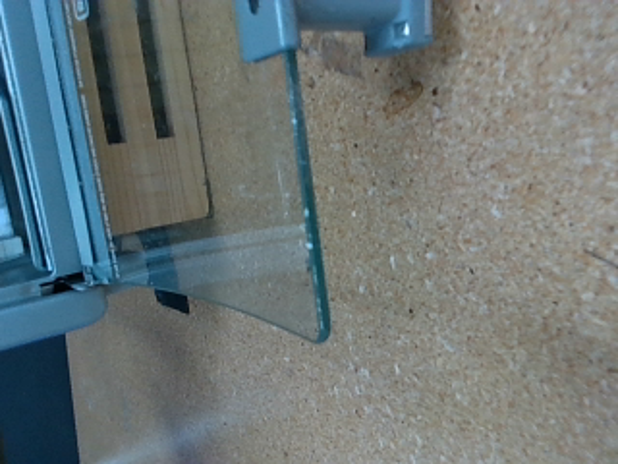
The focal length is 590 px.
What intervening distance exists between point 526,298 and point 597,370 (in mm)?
26

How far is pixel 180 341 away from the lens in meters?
0.408

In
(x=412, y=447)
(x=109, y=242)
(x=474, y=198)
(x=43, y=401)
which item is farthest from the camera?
(x=43, y=401)

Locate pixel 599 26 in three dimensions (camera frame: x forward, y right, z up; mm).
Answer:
(140, 66, 48)

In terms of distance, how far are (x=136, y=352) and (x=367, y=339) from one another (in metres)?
0.321

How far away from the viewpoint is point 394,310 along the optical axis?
0.218 meters

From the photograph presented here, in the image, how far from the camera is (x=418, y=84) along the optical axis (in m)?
0.188

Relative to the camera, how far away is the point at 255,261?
7.00 inches

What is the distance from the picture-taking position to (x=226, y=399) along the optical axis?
363mm

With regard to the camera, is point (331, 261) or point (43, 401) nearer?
point (331, 261)

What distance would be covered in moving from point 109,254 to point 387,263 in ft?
0.426

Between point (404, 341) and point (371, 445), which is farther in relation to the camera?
point (371, 445)

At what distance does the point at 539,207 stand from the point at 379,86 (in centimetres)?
7.1

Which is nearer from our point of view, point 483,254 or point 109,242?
point 483,254

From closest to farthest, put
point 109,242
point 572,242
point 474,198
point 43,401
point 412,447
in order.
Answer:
1. point 572,242
2. point 474,198
3. point 412,447
4. point 109,242
5. point 43,401

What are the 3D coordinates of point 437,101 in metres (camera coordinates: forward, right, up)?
(0.183, 0.037, 0.040)

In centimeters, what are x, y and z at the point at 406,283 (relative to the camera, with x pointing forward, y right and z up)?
(21.1, 3.1, -1.9)

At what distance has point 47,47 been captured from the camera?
262mm

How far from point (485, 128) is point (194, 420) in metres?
0.327

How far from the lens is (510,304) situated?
0.176 metres

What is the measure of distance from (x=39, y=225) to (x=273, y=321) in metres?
0.160

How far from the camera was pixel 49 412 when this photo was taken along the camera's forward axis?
80.2 cm

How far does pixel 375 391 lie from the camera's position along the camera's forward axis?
0.783 feet
